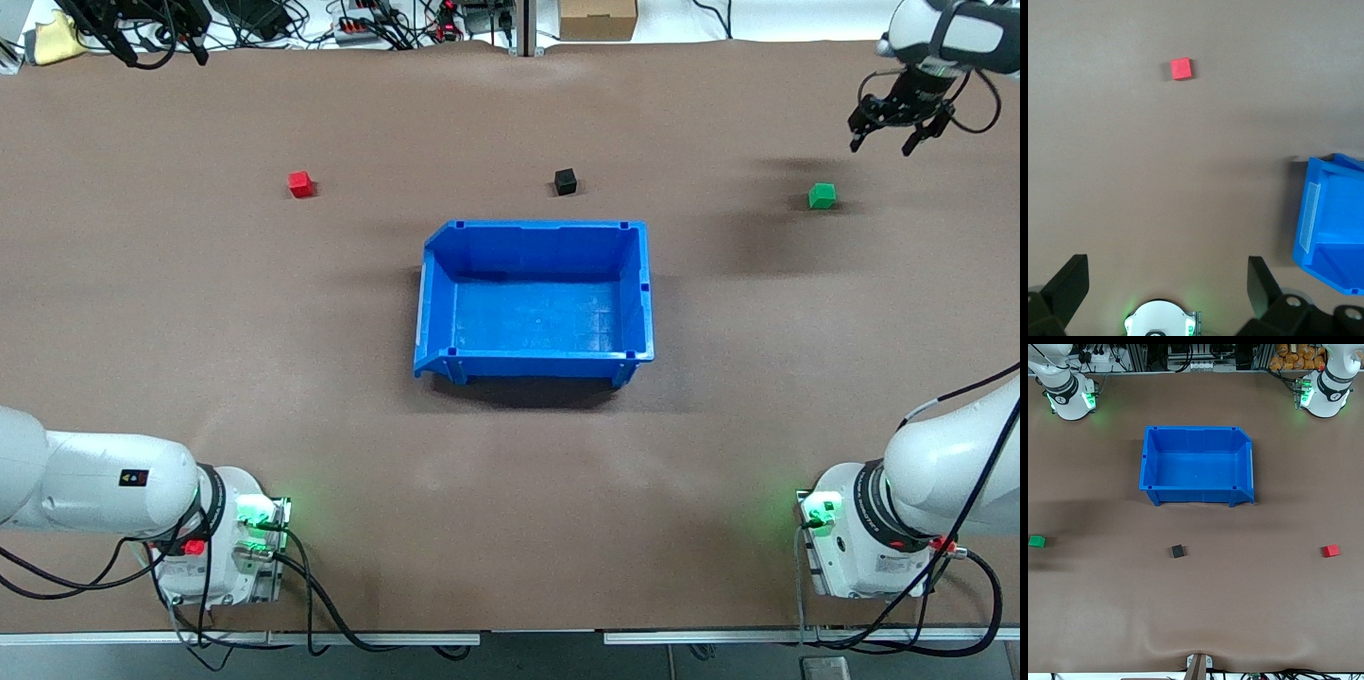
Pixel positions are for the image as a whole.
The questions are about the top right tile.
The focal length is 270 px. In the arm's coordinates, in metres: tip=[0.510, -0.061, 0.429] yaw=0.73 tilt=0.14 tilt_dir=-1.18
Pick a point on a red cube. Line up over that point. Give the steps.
Red cube: at (1181, 69)
Spot straight below the gripper: (1190, 156)
Error right in the image ≈ -0.012 m
Error up in the image ≈ 0.172 m
Image right, in the arm's axes = (cos(yaw), sin(yaw)) = (cos(0.73), sin(0.73)) = (0.745, 0.667)
Image up, in the arm's axes = (-sin(yaw), cos(yaw)) = (-0.667, 0.745)
Move = error right × image right + error up × image up = -0.012 × (0.745, 0.667) + 0.172 × (-0.667, 0.745) = (-0.124, 0.120) m
Target = tip + move = (0.510, -0.061) + (-0.124, 0.120) = (0.386, 0.059) m
Length of the move = √((-0.124)² + 0.120²) = 0.173 m
Lined up before the move (within 0.02 m)? 0.173 ≥ 0.02, so no
